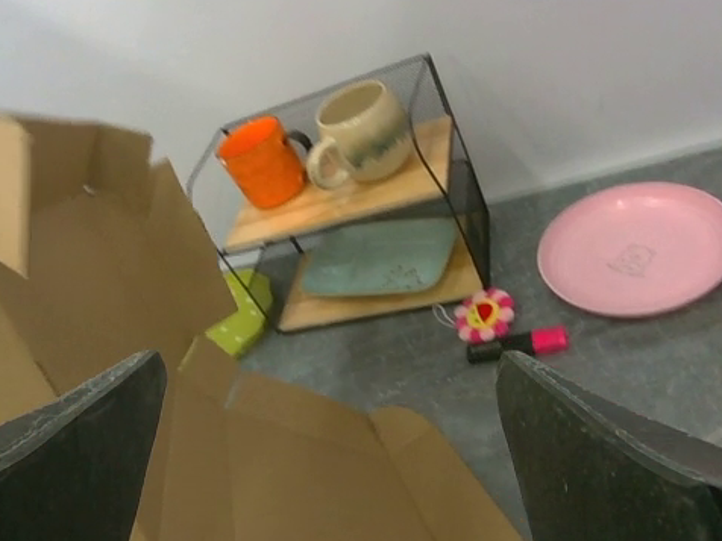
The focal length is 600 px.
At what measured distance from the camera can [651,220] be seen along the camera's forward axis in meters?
0.69

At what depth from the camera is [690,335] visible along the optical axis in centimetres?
57.8

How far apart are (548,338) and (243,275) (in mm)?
497

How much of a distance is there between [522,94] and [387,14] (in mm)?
197

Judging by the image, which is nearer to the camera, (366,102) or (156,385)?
(156,385)

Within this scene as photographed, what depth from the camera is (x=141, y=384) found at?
0.13 m

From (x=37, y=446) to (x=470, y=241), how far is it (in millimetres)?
645

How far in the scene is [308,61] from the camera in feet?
2.50

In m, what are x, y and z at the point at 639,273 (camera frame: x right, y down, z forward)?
(0.298, 0.004, 0.647)

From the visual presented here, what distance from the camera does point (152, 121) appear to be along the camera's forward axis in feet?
2.79

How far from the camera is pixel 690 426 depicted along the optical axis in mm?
518

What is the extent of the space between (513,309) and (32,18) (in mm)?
719

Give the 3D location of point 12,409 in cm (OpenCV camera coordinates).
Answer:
(-15.1, 6.0, 24.7)

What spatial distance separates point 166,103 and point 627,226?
2.053 feet

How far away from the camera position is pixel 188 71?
79.2 cm

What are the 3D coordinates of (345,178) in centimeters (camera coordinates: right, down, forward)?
(-1.8, -10.2, 66.0)

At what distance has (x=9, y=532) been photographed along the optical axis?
0.253 ft

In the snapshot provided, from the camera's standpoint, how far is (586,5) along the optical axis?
67.8cm

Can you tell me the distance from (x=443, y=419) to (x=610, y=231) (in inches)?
11.76

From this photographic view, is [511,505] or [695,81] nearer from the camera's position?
[511,505]

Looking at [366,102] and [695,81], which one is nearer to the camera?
[366,102]

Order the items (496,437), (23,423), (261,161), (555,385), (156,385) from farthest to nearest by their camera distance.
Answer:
(261,161)
(496,437)
(156,385)
(555,385)
(23,423)

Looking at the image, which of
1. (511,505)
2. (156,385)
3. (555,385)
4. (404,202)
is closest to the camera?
(555,385)
